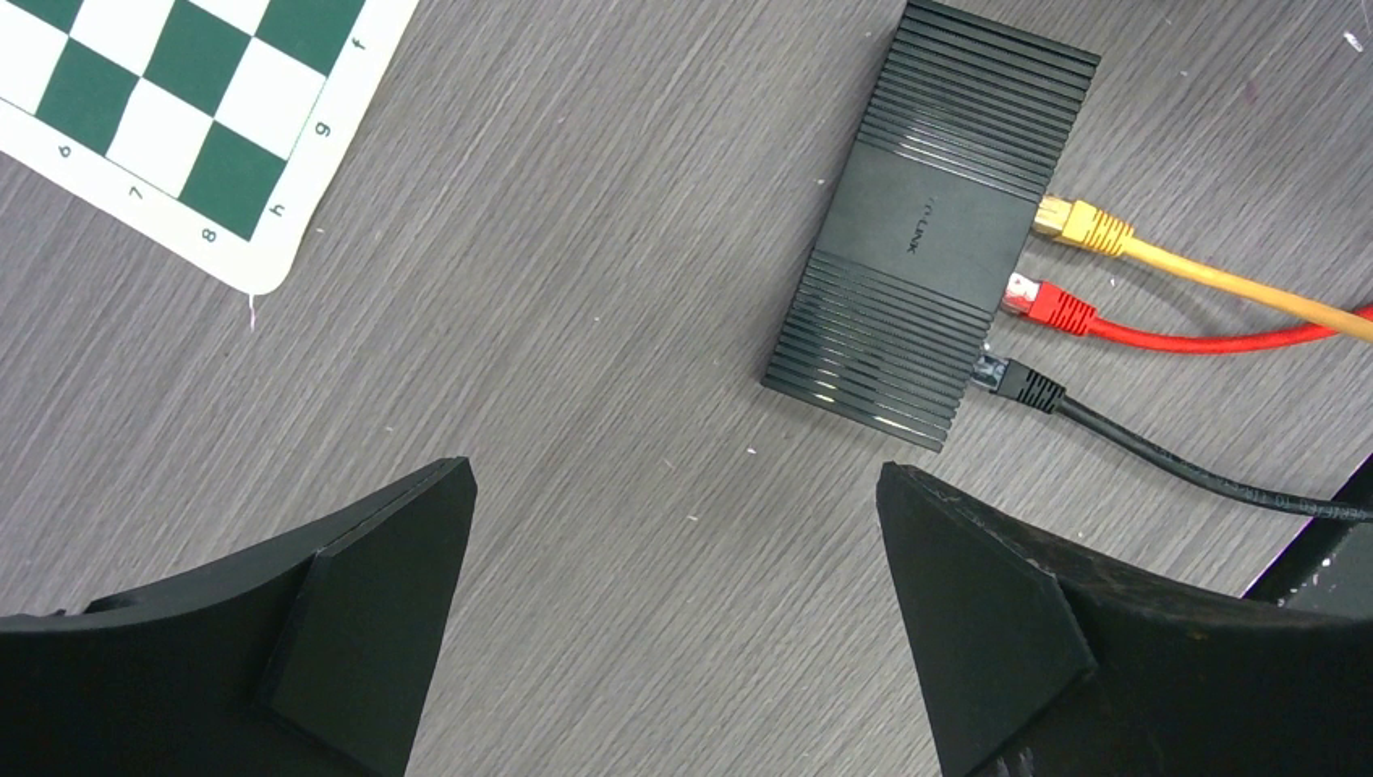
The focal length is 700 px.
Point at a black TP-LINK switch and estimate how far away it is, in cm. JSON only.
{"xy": [980, 93], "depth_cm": 22.9}
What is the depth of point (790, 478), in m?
0.267
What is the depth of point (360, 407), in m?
0.284
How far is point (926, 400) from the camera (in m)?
0.233
